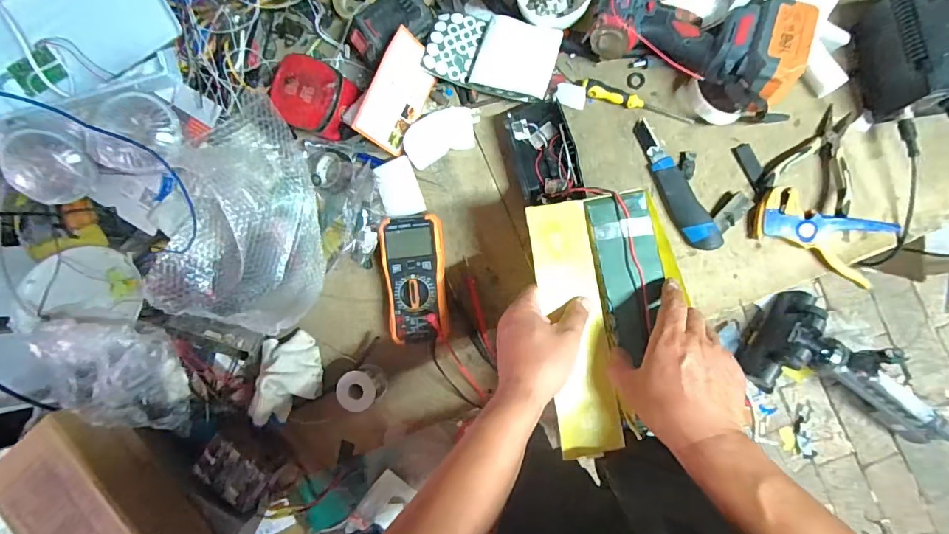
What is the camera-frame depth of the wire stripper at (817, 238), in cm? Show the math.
Edge pixels: (754, 226), (869, 281)
Physical size across the line of sight ≈ 16.6 cm
Size in pixels = sqrt((869 - 754)^2 + (281 - 226)^2) = 127 px
Focal length ≈ 440 px
Distance from the camera = focal length * physical size / size in pixels = 440 * 16.6 / 127 = 57.5 cm
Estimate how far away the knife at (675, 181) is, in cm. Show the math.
Edge pixels: (634, 124), (714, 249)
Physical size across the line of sight ≈ 20.2 cm
Size in pixels = sqrt((714 - 634)^2 + (249 - 124)^2) = 148 px
Distance from the camera = focal length * physical size / size in pixels = 440 * 20.2 / 148 = 60.1 cm
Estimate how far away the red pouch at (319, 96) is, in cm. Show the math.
Edge pixels: (275, 69), (354, 103)
Physical size across the line of sight ≈ 12.0 cm
Size in pixels = sqrt((354 - 275)^2 + (103 - 69)^2) = 86 px
Distance from the camera = focal length * physical size / size in pixels = 440 * 12.0 / 86 = 61.4 cm
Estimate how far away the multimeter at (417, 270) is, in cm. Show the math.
Edge pixels: (407, 215), (420, 342)
Physical size across the line of sight ≈ 17.8 cm
Size in pixels = sqrt((420 - 407)^2 + (342 - 215)^2) = 128 px
Distance from the camera = focal length * physical size / size in pixels = 440 * 17.8 / 128 = 61.2 cm
